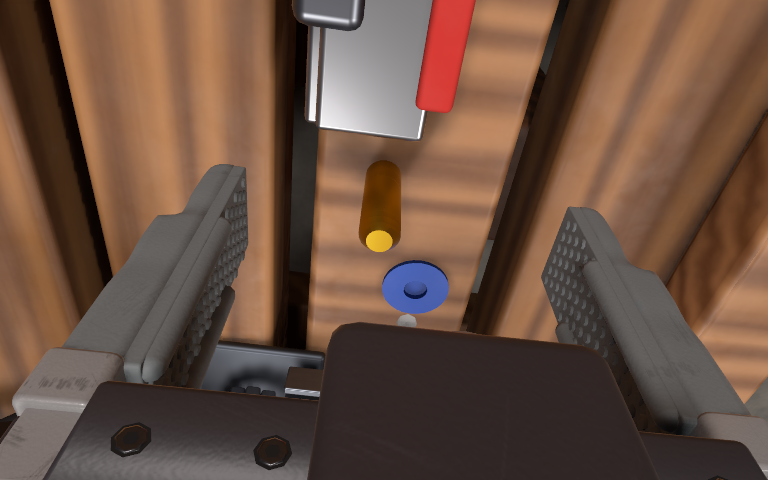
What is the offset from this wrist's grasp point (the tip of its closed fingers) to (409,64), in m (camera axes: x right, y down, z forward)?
(0.007, -0.083, 0.099)

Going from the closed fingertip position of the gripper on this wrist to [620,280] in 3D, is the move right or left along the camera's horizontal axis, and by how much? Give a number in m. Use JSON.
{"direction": "right", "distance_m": 0.051}

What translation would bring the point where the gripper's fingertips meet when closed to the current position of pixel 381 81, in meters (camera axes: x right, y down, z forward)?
(-0.007, -0.077, 0.104)

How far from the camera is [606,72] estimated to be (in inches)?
12.81

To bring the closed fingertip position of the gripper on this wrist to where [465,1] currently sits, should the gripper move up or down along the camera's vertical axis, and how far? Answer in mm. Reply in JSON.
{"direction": "up", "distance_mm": 105}

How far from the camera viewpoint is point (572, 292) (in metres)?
0.143

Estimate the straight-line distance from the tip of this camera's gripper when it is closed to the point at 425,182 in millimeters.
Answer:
222

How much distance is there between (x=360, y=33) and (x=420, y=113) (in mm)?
51

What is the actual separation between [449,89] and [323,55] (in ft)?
0.215

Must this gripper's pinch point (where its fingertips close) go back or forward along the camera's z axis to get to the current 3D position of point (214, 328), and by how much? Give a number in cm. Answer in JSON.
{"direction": "back", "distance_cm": 3.3}

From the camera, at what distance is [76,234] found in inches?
17.80

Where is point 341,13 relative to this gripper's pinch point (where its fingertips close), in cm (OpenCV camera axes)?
(-2.6, -10.2, 8.2)

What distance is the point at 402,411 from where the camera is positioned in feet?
0.154

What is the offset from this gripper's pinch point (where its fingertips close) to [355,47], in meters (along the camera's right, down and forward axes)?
(-0.020, -0.090, 0.095)

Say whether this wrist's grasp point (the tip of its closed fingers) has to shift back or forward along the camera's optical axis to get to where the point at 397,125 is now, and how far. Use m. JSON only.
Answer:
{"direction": "forward", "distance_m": 0.118}

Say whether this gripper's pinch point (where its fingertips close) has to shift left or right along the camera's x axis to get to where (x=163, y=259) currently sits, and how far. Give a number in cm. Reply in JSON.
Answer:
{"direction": "left", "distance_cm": 5.2}

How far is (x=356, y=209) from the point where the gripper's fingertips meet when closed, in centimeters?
23.5

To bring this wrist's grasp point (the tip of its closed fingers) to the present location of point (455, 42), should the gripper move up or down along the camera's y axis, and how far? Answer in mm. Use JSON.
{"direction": "up", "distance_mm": 90}

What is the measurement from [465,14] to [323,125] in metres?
0.091

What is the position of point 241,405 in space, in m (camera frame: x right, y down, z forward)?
(-0.020, 0.023, 0.071)
